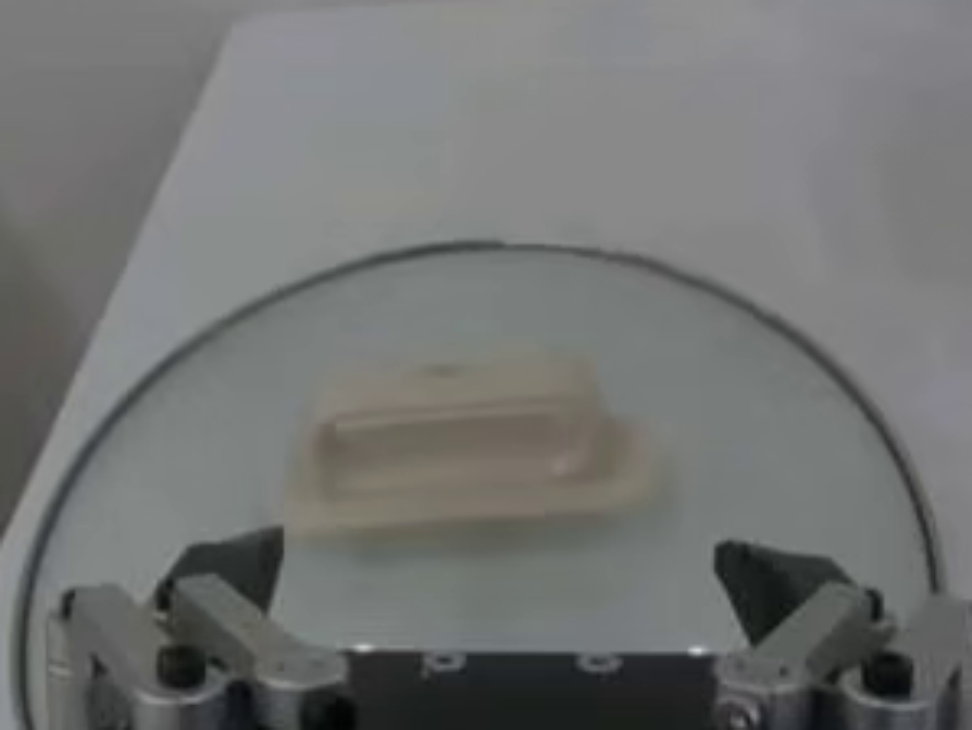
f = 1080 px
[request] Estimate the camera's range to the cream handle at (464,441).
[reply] 315 mm
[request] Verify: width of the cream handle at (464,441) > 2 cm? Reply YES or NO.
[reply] YES
